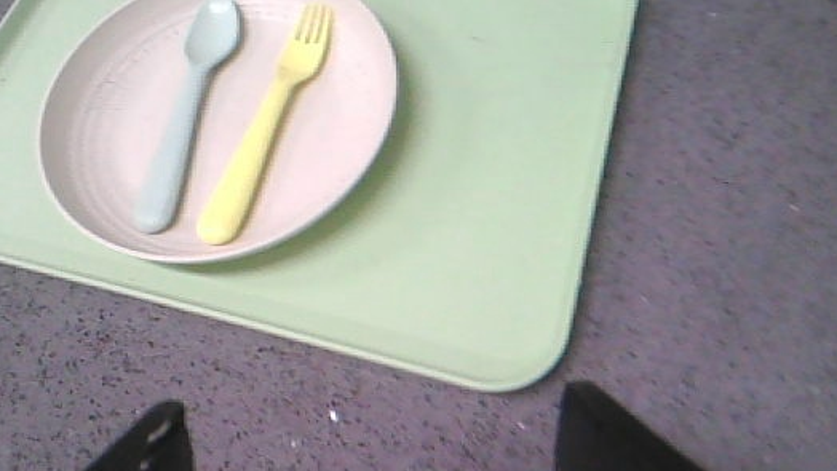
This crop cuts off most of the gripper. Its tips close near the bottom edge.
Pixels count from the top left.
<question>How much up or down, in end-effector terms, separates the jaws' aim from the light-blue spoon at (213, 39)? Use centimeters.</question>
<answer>1.4 cm up</answer>
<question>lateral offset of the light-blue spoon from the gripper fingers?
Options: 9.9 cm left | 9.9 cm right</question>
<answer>9.9 cm left</answer>
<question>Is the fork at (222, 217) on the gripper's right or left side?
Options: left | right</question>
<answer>left</answer>
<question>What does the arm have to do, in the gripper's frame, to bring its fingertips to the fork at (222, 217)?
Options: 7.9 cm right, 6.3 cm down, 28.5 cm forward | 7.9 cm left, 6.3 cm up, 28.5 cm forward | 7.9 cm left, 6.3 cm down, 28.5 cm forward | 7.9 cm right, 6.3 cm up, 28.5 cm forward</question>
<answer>7.9 cm left, 6.3 cm down, 28.5 cm forward</answer>
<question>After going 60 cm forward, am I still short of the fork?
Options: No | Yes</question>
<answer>No</answer>
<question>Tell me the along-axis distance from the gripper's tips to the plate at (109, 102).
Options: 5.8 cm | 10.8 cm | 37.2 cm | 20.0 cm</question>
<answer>37.2 cm</answer>
